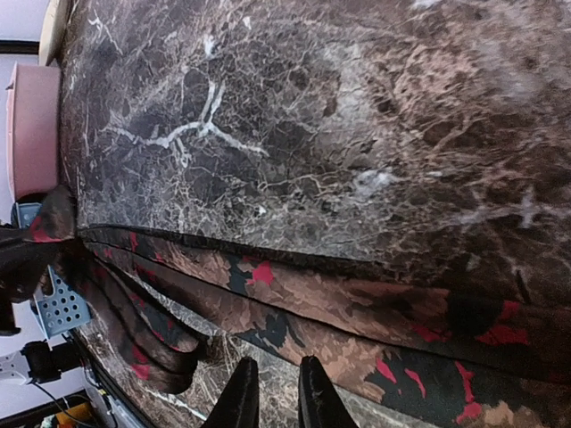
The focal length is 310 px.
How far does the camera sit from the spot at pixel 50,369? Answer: 45.2 cm
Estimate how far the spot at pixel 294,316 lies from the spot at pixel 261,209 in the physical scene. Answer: 5.2 cm
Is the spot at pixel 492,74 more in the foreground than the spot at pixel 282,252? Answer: Yes
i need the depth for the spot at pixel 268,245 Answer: 14.4 cm
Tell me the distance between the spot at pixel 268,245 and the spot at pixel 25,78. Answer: 48.0 cm
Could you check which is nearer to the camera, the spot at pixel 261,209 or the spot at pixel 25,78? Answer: The spot at pixel 261,209
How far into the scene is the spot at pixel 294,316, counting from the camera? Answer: 13.3 cm
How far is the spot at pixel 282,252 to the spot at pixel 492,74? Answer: 11.2 cm
